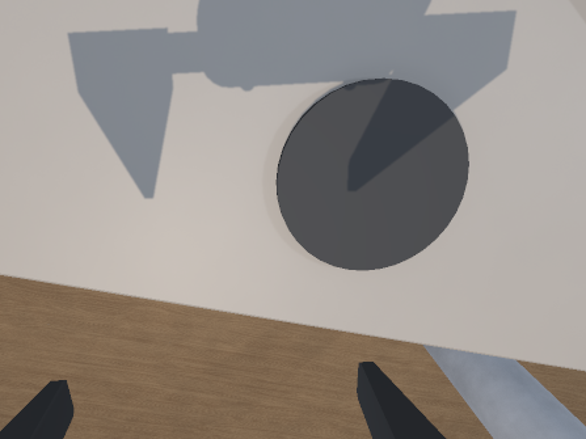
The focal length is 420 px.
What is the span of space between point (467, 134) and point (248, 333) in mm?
838

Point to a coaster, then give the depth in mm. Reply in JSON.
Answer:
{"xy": [372, 173], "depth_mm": 199}

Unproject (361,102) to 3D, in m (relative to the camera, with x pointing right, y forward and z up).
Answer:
(0.028, 0.188, 0.050)

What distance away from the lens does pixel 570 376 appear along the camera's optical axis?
1.140 m

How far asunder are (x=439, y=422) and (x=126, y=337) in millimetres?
844

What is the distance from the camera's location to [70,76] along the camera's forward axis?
0.170 m

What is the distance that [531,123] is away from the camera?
0.681ft

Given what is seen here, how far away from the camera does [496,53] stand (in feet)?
0.641

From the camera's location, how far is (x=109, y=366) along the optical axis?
3.063 feet

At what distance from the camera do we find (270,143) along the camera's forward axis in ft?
0.628

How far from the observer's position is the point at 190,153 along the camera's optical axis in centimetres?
18.7

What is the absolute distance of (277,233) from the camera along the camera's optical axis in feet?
0.672

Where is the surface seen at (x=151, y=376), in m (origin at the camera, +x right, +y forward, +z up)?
(-0.343, 0.959, -0.379)
